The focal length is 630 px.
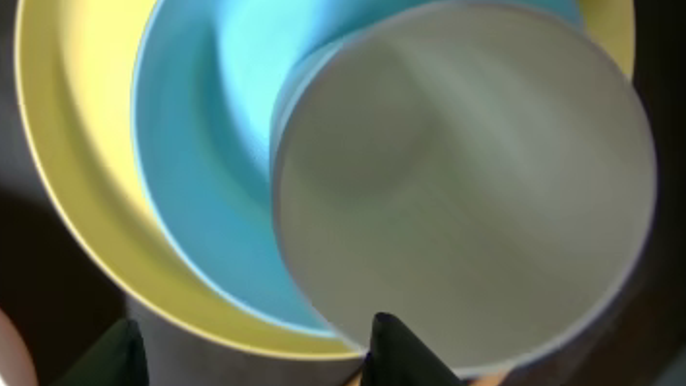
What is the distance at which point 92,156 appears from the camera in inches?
7.40

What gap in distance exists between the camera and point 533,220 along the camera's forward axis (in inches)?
5.60

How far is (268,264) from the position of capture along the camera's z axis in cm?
18.4

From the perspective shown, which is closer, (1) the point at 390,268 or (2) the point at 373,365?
(2) the point at 373,365

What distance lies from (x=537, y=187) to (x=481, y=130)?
0.018m

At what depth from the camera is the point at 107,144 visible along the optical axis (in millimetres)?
190

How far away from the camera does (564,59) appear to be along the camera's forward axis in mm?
126

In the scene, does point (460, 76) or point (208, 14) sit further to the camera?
point (208, 14)

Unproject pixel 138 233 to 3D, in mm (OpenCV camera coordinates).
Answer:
(-66, 13, 197)

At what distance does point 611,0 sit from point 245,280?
0.140 metres

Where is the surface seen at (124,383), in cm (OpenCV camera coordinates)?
(-2.7, 2.4, 7.7)

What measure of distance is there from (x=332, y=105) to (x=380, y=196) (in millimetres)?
25

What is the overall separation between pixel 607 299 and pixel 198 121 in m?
0.117

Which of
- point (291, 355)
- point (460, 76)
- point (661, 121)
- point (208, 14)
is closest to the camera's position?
point (460, 76)

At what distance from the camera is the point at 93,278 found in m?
0.205

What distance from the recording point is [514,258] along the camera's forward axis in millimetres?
143

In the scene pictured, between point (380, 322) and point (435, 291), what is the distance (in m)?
0.047

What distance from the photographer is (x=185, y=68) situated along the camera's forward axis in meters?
0.175

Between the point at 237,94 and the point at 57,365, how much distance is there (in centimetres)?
11.3

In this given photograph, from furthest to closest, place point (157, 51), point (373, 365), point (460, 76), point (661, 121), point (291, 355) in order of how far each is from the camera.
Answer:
1. point (661, 121)
2. point (291, 355)
3. point (157, 51)
4. point (460, 76)
5. point (373, 365)

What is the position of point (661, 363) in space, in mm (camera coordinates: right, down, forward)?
(111, 59, 247)

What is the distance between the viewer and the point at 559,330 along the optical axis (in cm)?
14.1

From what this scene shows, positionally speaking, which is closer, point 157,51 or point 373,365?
point 373,365
